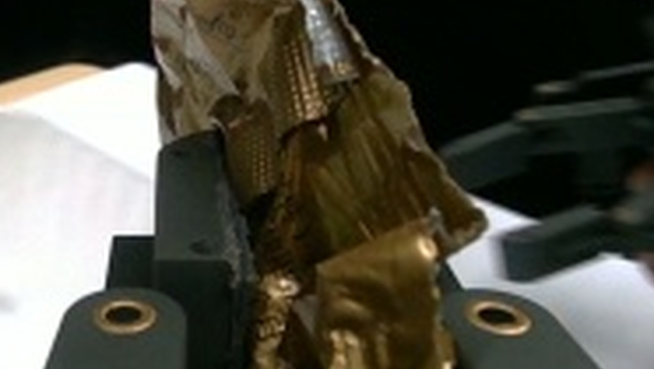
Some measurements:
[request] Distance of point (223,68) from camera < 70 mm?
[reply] No
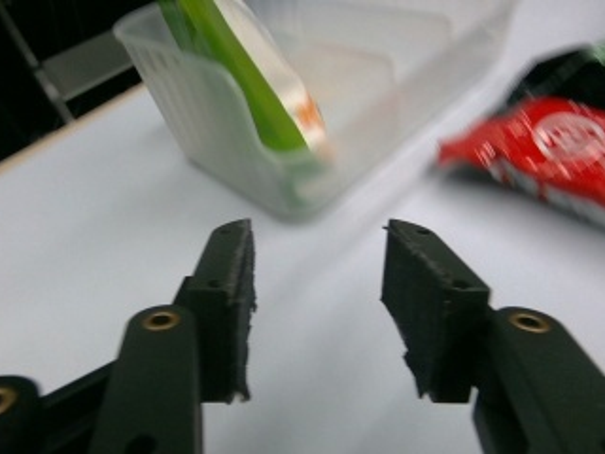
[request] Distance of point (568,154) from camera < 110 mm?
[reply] No
